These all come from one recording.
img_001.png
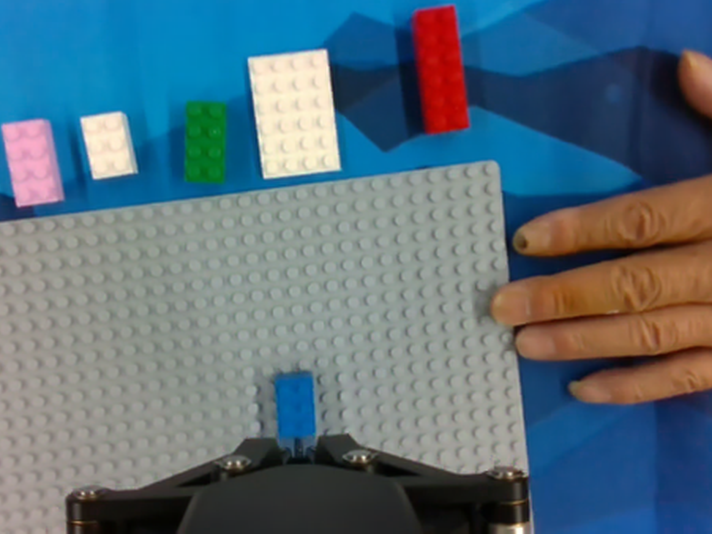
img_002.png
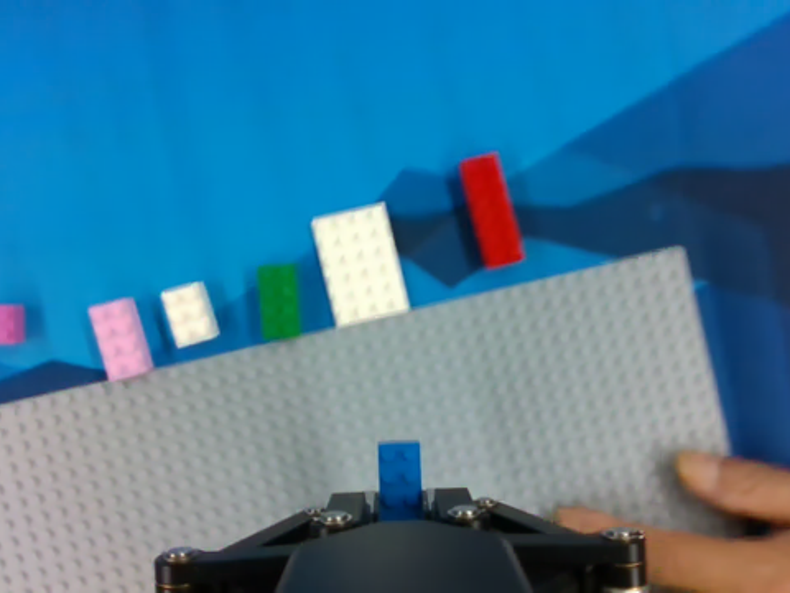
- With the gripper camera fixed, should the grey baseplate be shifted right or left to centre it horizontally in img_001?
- Right
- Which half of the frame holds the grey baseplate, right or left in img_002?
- Right
